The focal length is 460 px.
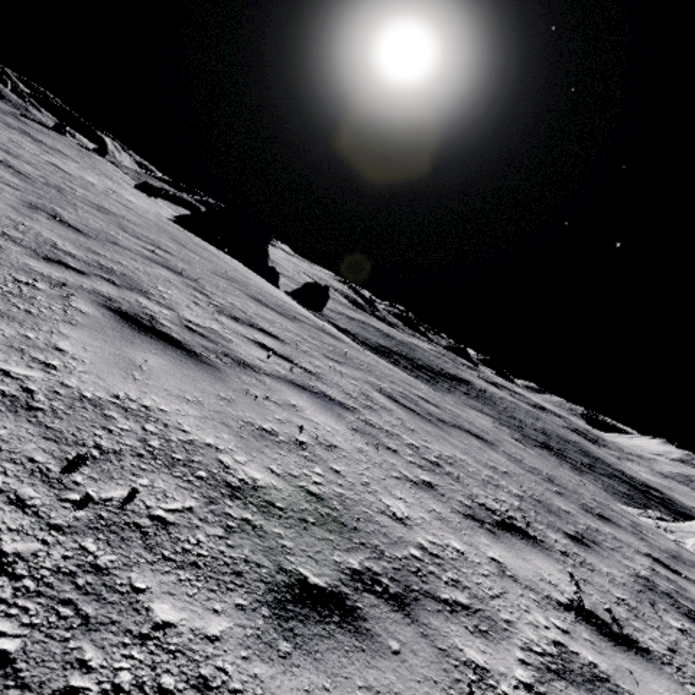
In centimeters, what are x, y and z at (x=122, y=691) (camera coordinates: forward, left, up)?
(115, 54, -82)

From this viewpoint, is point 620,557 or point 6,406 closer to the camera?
point 6,406

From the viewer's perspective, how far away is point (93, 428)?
211 centimetres

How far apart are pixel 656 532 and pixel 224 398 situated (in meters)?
9.60

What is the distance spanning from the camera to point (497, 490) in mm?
5127

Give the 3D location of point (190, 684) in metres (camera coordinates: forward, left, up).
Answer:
(1.25, 0.41, -0.88)

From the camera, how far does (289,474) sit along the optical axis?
271cm

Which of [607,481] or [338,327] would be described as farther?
[338,327]

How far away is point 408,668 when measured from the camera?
1.74 m

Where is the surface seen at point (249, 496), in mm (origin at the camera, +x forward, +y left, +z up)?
(2262, 476, -715)

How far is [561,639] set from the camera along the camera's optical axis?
8.46ft

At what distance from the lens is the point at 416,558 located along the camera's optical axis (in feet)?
8.39

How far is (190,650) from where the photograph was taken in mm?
1340

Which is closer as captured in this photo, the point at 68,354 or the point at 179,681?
the point at 179,681

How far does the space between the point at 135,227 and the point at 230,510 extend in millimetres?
10226

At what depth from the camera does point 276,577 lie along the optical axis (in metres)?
1.82

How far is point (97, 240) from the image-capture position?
6539 millimetres

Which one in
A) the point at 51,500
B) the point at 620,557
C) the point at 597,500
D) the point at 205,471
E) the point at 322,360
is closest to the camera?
the point at 51,500

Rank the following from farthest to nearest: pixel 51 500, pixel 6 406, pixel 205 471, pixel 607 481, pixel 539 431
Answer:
pixel 539 431, pixel 607 481, pixel 205 471, pixel 6 406, pixel 51 500

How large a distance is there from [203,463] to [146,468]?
1.09ft

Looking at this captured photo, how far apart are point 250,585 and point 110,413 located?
3.79ft

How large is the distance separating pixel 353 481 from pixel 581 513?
15.8ft

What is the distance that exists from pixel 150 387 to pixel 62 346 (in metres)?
0.57
